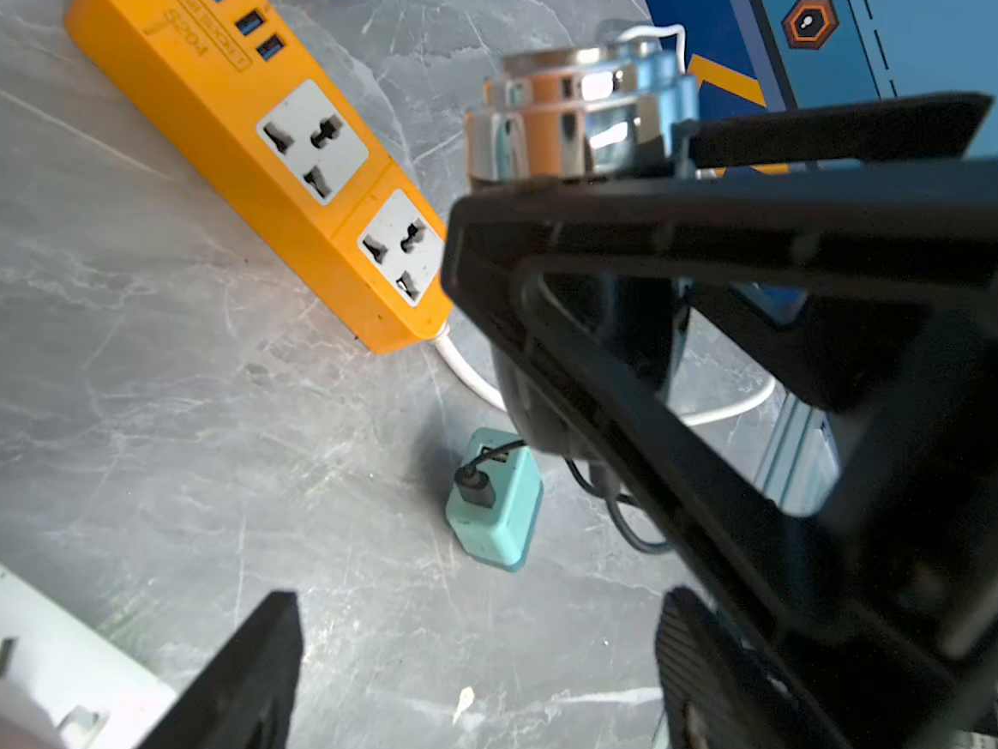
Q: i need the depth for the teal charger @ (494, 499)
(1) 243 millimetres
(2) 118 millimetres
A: (1)
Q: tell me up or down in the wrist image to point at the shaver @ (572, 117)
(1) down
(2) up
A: (2)
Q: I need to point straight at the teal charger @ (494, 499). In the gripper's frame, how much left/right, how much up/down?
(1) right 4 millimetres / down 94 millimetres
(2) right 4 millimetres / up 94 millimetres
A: (1)
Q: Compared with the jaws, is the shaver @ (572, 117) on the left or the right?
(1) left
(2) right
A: (2)
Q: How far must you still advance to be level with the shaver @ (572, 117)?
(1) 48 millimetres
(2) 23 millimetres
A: (2)
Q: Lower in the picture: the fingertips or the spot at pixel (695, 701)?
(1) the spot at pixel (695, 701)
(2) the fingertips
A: (1)
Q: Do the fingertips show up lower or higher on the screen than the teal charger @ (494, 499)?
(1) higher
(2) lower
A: (2)
